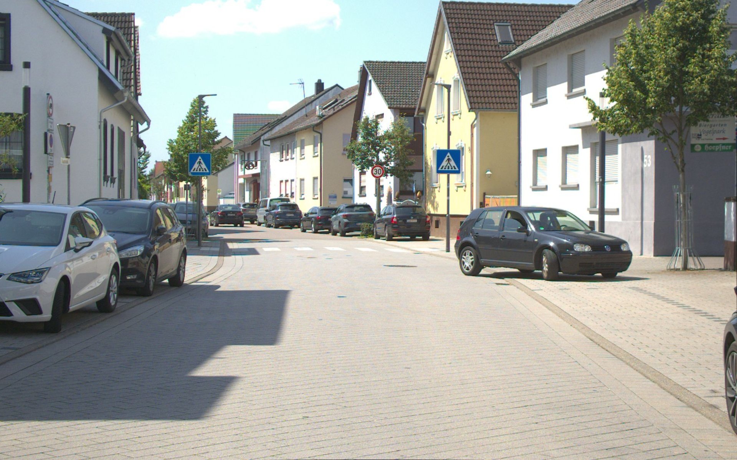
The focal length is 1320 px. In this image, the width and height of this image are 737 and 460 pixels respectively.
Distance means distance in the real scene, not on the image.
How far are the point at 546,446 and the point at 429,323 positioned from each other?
8168 millimetres

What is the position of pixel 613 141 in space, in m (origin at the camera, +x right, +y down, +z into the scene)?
(6.65, -2.25, 35.42)

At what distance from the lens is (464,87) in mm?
55083

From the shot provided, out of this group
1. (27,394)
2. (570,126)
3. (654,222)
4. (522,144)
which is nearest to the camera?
(27,394)

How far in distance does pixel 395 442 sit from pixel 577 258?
1705cm

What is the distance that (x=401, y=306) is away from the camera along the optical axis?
18.9 meters

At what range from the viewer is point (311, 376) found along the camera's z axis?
11.4m

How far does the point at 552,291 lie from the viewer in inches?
897

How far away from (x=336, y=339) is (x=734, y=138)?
53.9 feet

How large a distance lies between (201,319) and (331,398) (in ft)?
22.8

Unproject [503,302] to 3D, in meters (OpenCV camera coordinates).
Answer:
(2.11, 1.17, 20.18)

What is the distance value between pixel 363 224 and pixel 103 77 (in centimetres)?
2624

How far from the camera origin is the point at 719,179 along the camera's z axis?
3453 centimetres

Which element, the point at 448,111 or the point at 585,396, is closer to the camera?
the point at 585,396

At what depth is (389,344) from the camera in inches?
556

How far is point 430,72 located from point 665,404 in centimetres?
5974

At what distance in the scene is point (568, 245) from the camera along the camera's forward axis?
25.2 m

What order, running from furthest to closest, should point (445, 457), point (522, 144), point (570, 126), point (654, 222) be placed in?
1. point (522, 144)
2. point (570, 126)
3. point (654, 222)
4. point (445, 457)

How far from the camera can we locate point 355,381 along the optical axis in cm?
1114

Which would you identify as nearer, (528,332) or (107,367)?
(107,367)

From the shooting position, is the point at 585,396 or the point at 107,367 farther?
the point at 107,367

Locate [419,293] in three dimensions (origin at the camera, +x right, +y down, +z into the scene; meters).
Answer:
(0.88, 1.12, 21.86)

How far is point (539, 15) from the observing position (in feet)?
183
